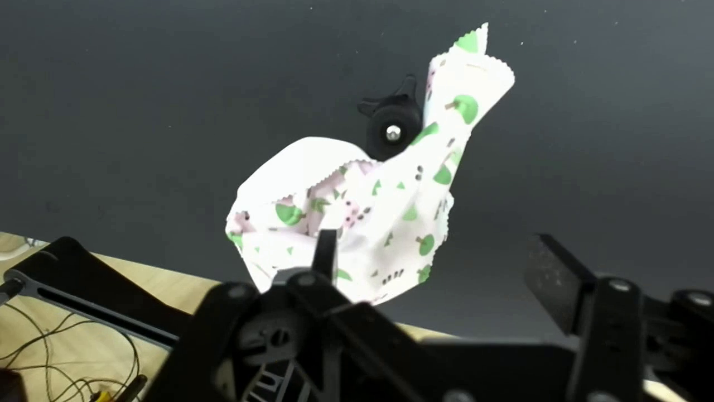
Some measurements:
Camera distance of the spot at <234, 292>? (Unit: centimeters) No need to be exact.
11 centimeters
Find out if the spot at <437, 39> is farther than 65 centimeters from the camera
no
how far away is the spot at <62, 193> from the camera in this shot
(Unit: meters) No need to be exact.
0.51 meters
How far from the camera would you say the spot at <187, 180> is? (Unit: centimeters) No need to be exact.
48 centimeters
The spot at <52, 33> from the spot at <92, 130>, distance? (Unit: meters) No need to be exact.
0.11 meters
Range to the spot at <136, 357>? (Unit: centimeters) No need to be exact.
167 centimeters
